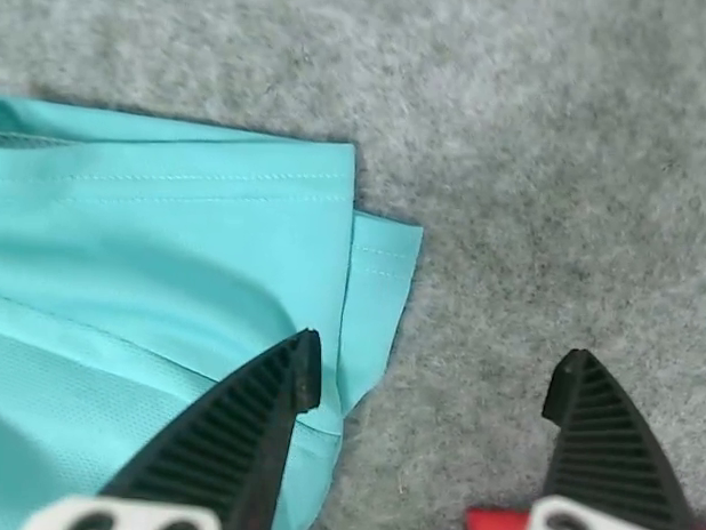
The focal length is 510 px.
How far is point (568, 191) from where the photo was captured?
6.80 inches

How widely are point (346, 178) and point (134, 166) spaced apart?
0.215 feet

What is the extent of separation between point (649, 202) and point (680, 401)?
8.2 cm

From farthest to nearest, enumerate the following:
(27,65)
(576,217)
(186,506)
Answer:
1. (576,217)
2. (27,65)
3. (186,506)

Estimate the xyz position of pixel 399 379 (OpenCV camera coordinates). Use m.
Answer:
(0.017, 0.042, 0.187)

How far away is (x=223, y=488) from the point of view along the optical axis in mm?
83

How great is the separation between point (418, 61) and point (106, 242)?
113 mm

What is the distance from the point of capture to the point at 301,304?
176 mm

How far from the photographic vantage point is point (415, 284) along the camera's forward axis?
0.583 ft

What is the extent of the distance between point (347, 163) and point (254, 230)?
37 mm

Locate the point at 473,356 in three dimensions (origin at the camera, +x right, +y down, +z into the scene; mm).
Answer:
(44, 33, 187)

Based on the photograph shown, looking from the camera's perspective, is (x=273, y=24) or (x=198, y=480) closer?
(x=198, y=480)

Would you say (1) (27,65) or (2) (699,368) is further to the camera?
(2) (699,368)

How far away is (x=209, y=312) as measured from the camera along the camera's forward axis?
6.85 inches

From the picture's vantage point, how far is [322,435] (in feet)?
0.59

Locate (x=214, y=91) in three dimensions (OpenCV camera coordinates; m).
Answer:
(-0.042, -0.052, 0.156)

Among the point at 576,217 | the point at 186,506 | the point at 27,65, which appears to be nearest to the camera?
the point at 186,506

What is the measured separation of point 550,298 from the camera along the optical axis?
0.600 feet

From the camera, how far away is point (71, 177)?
0.16 meters

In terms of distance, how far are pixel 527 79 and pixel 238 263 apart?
110mm

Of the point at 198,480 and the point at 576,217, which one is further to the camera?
the point at 576,217

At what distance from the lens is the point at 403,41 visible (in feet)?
0.51
